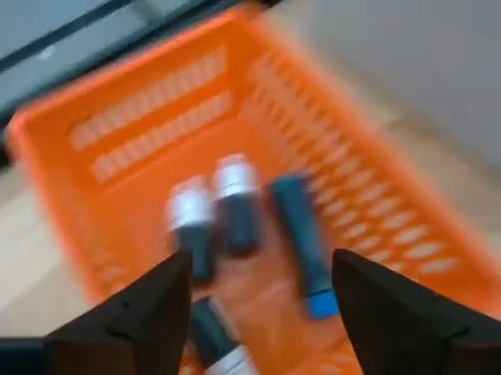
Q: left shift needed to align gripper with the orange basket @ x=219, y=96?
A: Yes
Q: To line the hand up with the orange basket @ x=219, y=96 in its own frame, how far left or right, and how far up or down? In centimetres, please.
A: Move the gripper 1.5 cm left and 4.4 cm up.
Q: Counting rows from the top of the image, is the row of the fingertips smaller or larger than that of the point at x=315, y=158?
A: The row number is larger for the fingertips.
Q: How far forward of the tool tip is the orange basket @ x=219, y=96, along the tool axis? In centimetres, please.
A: Around 8.8 cm forward.
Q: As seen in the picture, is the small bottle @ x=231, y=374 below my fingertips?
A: Yes.
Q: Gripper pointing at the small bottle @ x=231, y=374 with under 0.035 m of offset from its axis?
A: No
